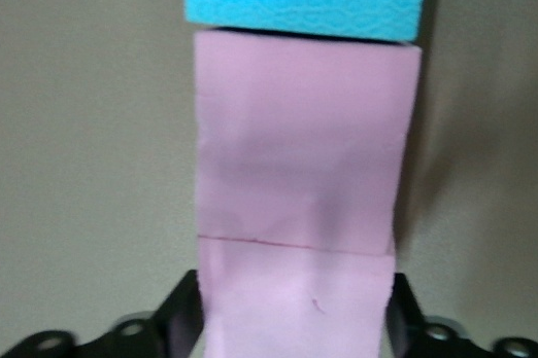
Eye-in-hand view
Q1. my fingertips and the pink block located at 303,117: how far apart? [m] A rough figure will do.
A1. 0.09 m.

